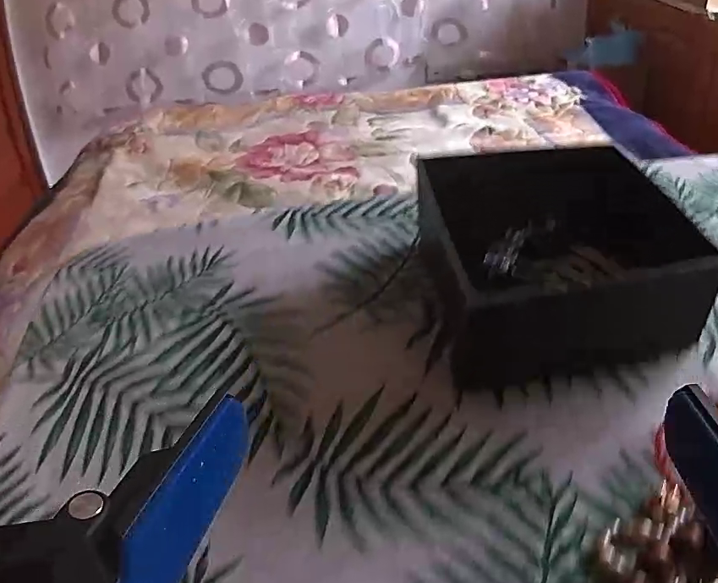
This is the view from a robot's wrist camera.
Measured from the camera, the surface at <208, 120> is 128cm away.
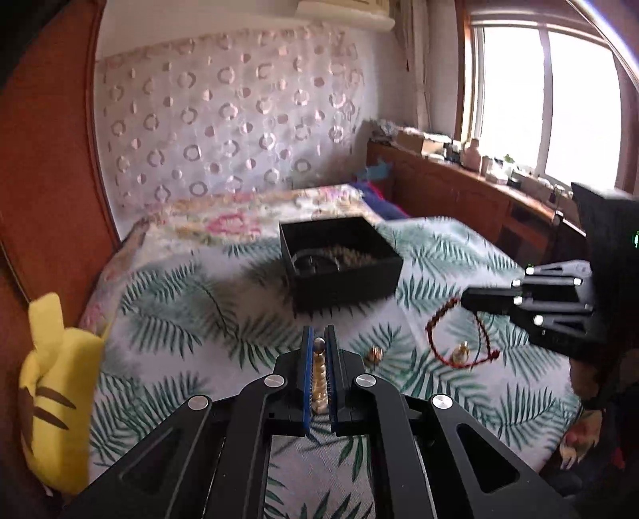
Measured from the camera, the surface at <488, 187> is 112cm away.
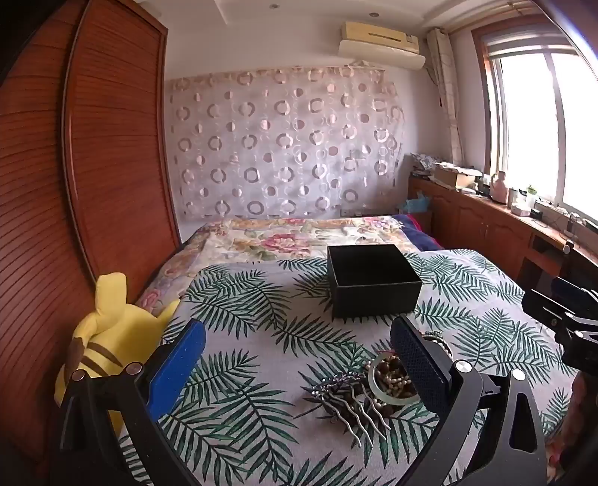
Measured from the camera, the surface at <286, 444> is 16cm away.
